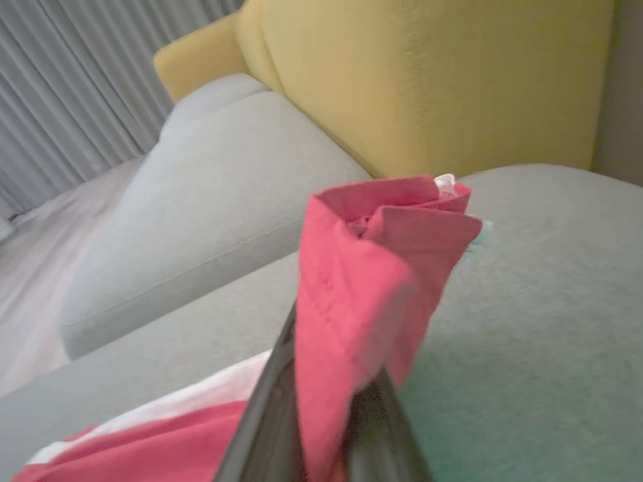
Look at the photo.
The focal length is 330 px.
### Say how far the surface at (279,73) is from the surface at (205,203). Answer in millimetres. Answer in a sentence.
The vector from the surface at (279,73) to the surface at (205,203) has a length of 929 millimetres.

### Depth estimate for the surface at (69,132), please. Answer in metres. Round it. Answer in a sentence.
Looking through the camera, the surface at (69,132) is about 2.99 metres away.

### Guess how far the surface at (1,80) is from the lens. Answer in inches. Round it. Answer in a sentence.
The surface at (1,80) has a depth from the camera of 106 inches.

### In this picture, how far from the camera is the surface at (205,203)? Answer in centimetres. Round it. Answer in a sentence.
From the lens, the surface at (205,203) is about 56 centimetres away.

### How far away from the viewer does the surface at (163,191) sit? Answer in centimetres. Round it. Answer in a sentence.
Measured from the camera, the surface at (163,191) is 68 centimetres away.

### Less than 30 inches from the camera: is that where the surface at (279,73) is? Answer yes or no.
No

